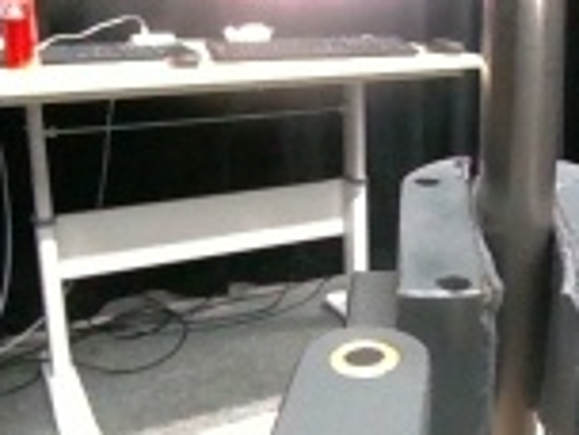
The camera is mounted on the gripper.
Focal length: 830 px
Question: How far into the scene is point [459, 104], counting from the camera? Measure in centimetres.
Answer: 244.5 centimetres

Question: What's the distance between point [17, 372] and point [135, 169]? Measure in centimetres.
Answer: 53.4 centimetres

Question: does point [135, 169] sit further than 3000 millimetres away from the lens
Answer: no

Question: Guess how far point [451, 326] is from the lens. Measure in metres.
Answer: 0.078 metres

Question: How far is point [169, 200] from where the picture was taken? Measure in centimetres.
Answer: 214.8 centimetres

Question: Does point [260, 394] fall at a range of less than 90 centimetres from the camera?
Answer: no

